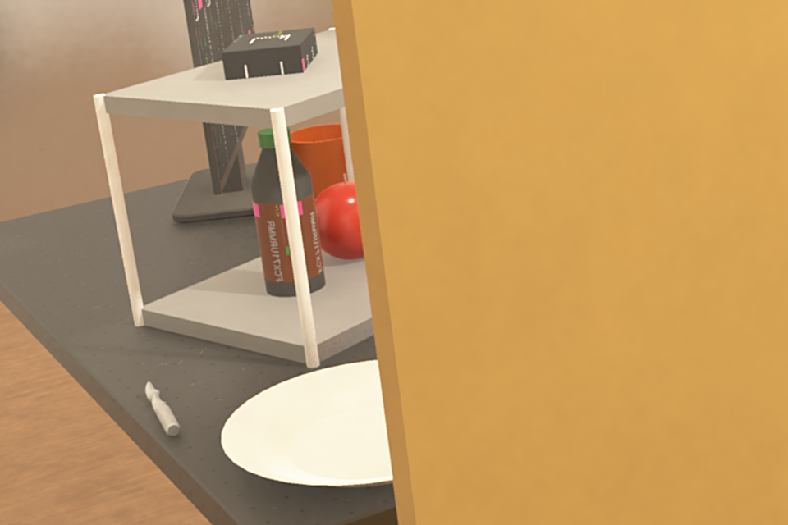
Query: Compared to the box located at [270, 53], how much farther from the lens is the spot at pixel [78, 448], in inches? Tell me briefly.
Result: 69.3 inches, approximately.
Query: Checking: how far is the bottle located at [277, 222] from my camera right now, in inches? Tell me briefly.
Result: That's 53.0 inches.
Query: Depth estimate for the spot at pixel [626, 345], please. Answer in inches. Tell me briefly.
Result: Estimated at 28.4 inches.
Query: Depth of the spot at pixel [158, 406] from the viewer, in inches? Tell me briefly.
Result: Depth: 46.3 inches.
